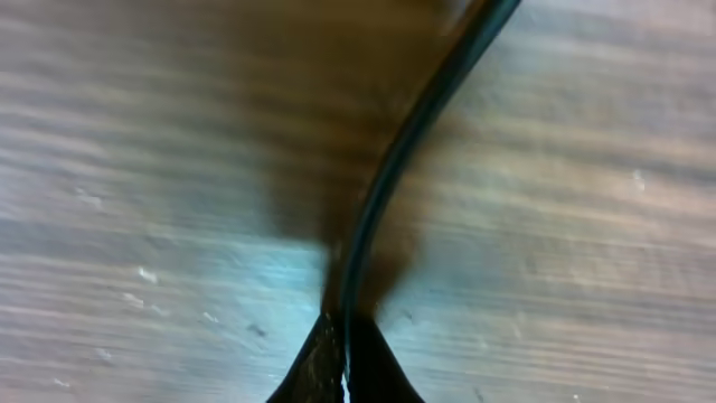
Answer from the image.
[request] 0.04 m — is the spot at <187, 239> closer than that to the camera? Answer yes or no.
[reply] no
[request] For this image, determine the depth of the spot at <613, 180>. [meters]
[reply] About 0.075 m from the camera.
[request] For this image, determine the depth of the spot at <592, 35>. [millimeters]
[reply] It's about 62 mm away.
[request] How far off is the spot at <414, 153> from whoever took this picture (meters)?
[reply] The spot at <414, 153> sits about 0.073 m away.
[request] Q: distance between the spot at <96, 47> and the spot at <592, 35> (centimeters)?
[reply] The distance is about 8.8 cm.
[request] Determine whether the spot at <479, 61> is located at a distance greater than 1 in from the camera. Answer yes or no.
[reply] yes
